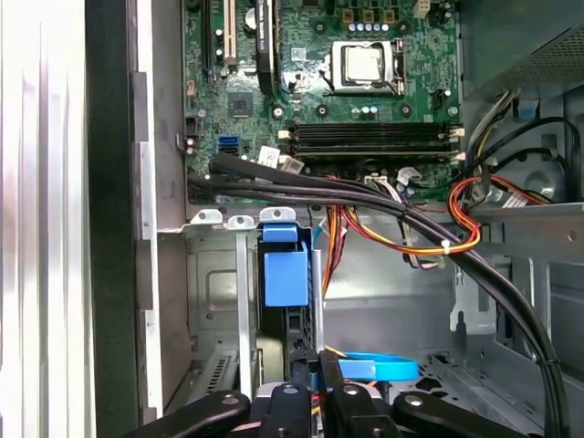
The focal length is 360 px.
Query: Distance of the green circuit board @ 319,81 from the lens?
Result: 0.32 m
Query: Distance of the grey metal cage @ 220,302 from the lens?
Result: 0.33 m
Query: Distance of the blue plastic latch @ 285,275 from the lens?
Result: 0.17 m
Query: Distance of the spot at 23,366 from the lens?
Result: 0.32 m
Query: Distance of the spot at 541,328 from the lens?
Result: 0.21 m
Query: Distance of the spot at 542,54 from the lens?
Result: 0.24 m
